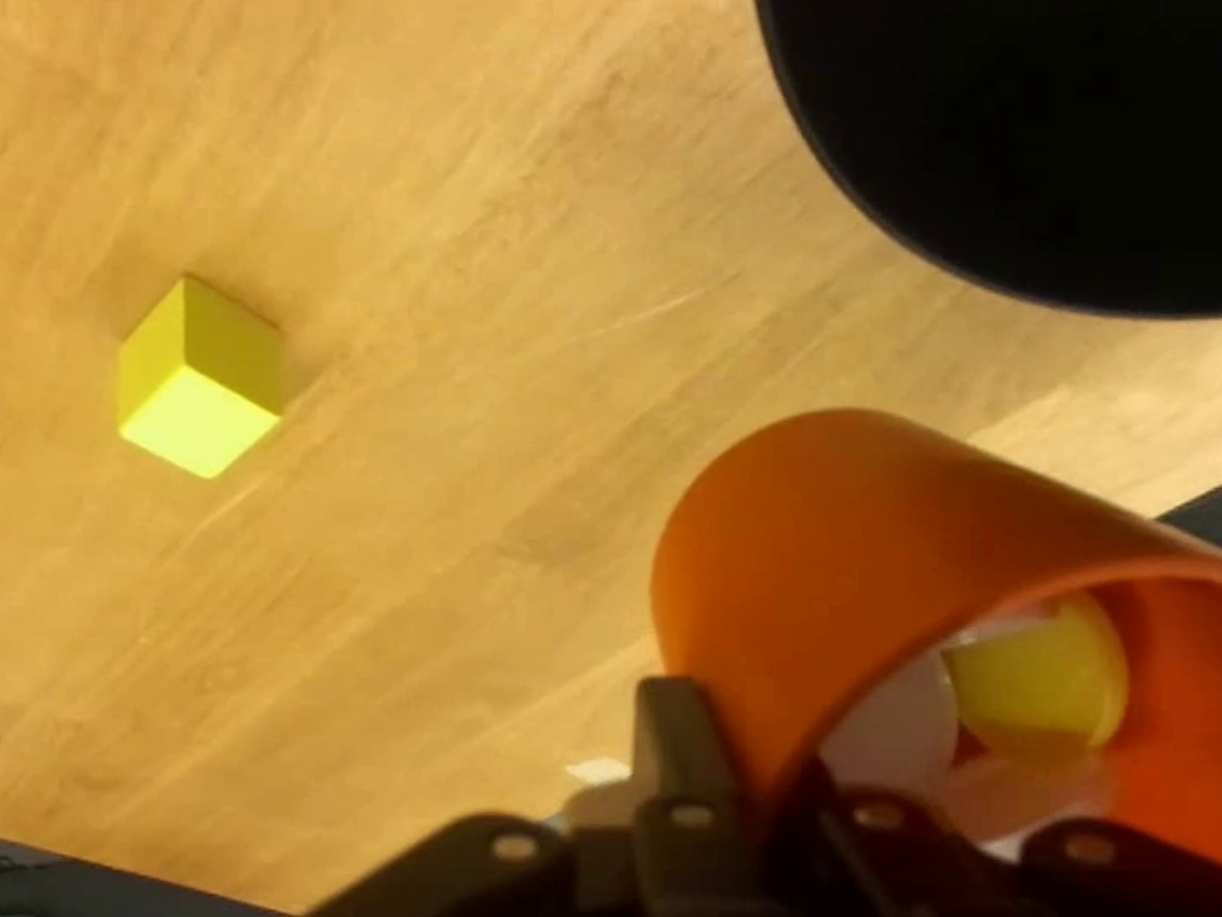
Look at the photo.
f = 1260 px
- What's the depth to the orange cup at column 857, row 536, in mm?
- Approximately 155 mm.
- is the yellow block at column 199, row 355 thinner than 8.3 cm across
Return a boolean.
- true
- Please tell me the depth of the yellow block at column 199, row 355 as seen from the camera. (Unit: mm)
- Close to 306 mm.
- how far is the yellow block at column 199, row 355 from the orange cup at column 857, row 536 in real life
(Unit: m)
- It's about 0.196 m.
